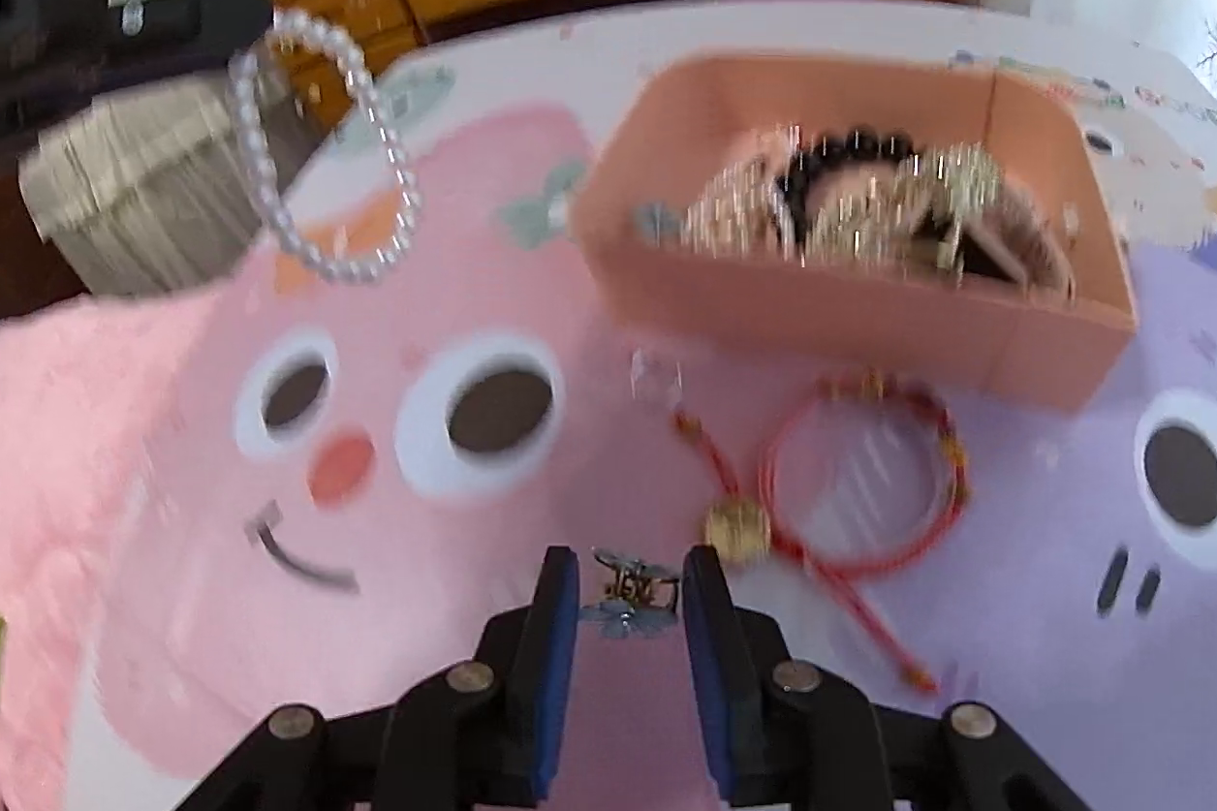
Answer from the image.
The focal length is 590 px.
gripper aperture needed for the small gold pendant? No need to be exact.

Roughly 0.02 m

